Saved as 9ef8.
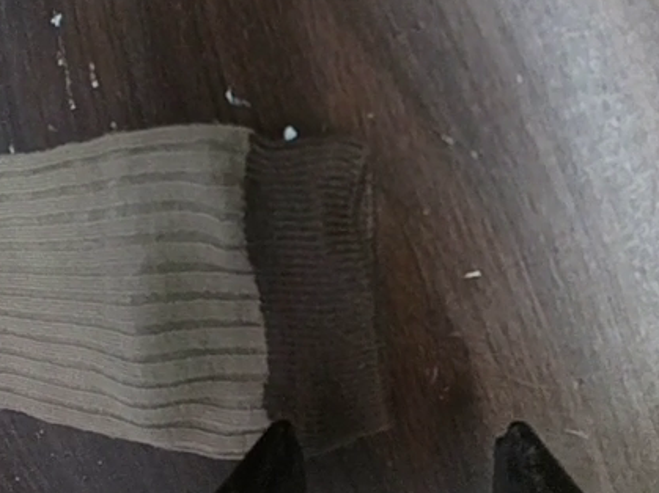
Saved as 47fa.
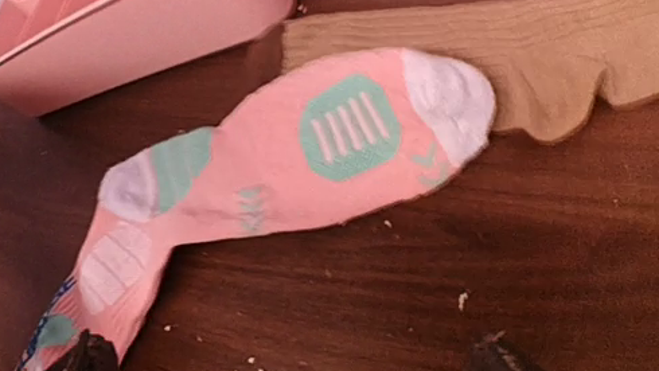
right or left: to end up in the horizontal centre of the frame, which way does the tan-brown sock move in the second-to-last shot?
right

